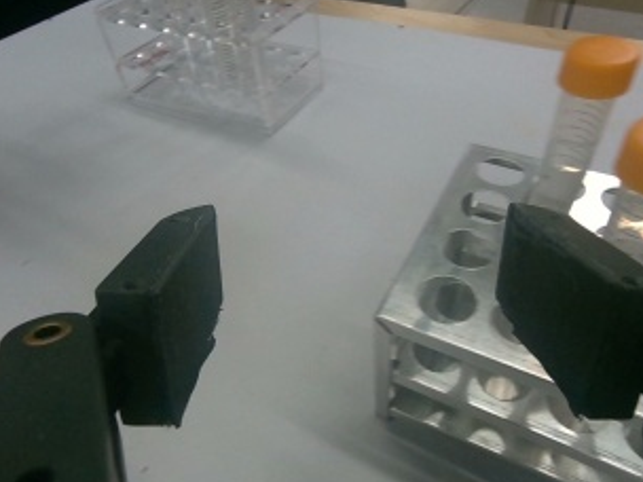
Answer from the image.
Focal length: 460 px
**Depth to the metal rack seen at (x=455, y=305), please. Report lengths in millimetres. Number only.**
148

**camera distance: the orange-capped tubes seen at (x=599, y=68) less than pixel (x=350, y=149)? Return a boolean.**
true

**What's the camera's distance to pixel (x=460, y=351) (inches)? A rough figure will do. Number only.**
5

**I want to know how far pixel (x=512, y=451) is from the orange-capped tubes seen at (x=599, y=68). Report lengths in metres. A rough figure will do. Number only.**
0.14

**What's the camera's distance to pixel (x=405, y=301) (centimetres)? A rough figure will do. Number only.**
15

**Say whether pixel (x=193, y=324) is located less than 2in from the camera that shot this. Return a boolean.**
false

